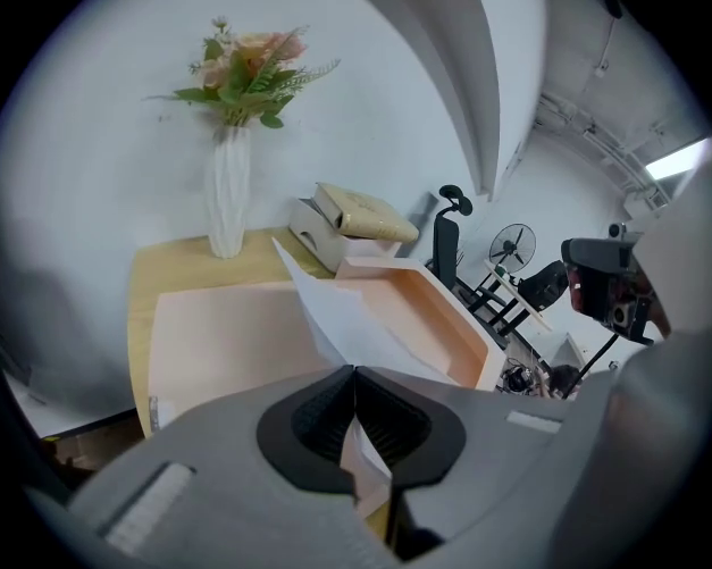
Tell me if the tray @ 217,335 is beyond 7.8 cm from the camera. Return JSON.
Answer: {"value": true}
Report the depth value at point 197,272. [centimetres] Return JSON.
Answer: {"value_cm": 21.8}
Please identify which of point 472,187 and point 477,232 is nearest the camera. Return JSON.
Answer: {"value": "point 472,187"}
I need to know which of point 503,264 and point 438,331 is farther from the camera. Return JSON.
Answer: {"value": "point 503,264"}
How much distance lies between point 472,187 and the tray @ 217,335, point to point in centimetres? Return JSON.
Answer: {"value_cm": 214.3}
